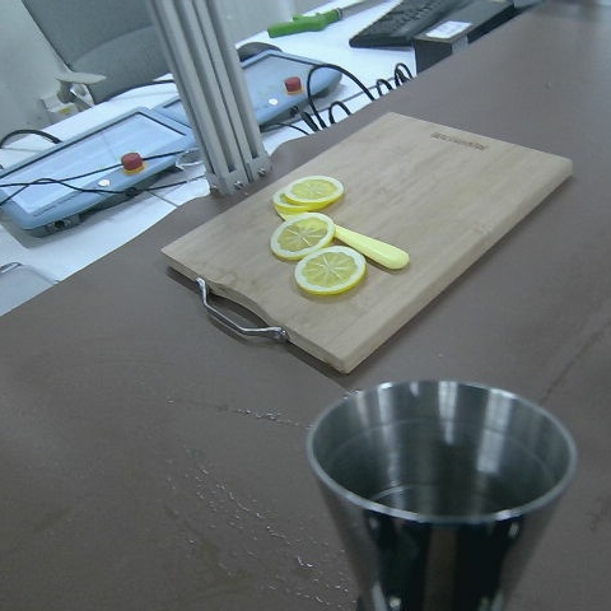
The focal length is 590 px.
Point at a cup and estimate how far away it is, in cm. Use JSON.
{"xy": [443, 474], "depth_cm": 19.5}
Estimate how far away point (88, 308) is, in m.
0.51
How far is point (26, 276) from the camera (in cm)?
68.4
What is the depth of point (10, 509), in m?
0.38
